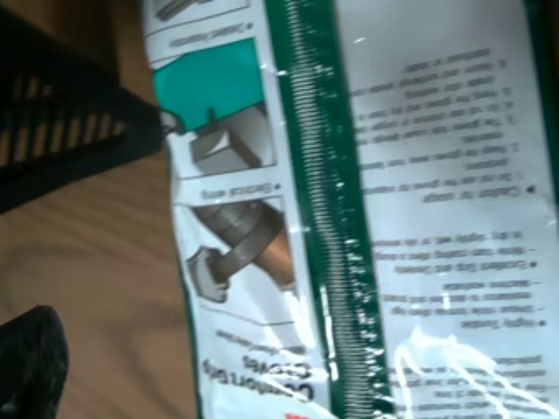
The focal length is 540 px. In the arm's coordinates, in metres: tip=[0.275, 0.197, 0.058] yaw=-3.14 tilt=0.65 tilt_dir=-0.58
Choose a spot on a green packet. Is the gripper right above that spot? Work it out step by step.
Green packet: pixel (388, 276)
Going straight down, the gripper lands at: (440, 271)
Error right in the picture ≈ -0.015 m
Error up in the picture ≈ -0.004 m
Picture right, in the arm's axes = (cos(yaw), sin(yaw)) = (cos(-3.14), sin(-3.14)) = (-1.000, -0.002)
Picture up, in the arm's axes = (-sin(yaw), cos(yaw)) = (0.002, -1.000)
Move = error right * picture right + error up * picture up = -0.015 * (-1.000, -0.002) + (-0.004) * (0.002, -1.000) = (0.015, 0.004) m
Target = tip + move = (0.275, 0.197) + (0.015, 0.004) = (0.290, 0.201) m
Length of the move = sqrt(0.015^2 + 0.004^2) = 0.016 m
Lined up (within 0.02 m)? 0.016 < 0.02, so yes
